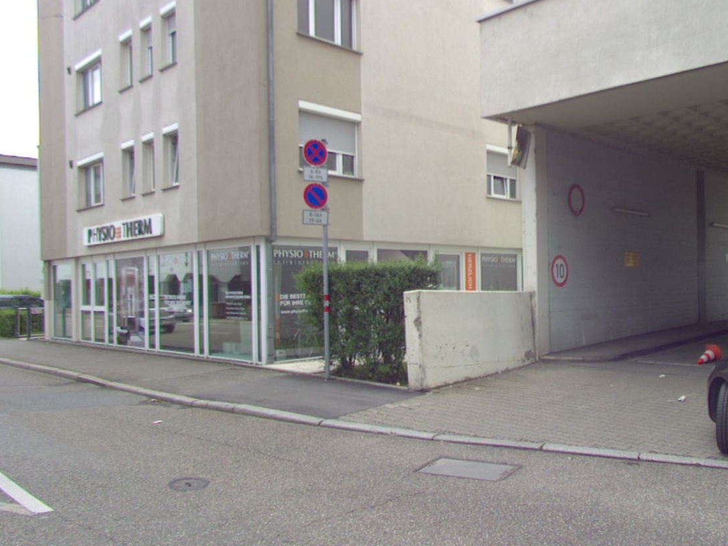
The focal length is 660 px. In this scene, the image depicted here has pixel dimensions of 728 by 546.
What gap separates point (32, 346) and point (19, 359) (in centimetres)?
351

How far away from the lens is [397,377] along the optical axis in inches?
401

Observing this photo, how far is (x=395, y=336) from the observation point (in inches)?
379

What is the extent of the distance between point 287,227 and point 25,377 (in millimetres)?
6235

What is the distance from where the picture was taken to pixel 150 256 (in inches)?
685

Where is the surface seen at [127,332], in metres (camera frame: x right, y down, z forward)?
(-6.20, 1.53, 18.48)

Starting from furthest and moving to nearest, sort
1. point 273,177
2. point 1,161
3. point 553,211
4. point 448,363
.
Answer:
point 1,161 → point 273,177 → point 553,211 → point 448,363

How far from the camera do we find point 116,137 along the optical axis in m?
18.5

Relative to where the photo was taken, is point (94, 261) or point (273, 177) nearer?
point (273, 177)

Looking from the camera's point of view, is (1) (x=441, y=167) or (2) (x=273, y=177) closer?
(2) (x=273, y=177)

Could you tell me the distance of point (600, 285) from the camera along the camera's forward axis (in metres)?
12.2

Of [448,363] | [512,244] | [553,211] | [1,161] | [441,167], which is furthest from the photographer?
[1,161]

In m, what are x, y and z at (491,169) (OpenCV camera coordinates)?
(3.57, -2.80, 18.11)

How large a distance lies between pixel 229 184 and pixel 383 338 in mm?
5857

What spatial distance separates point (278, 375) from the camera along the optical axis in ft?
38.0

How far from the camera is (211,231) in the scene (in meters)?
14.6

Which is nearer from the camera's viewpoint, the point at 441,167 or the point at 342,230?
the point at 342,230

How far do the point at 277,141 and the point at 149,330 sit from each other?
6795mm

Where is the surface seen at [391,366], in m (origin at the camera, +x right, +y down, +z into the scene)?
(0.42, 1.35, 9.78)

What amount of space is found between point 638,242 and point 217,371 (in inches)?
346

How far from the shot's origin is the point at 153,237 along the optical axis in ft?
54.5

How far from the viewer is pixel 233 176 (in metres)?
13.9

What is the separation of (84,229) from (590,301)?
588 inches
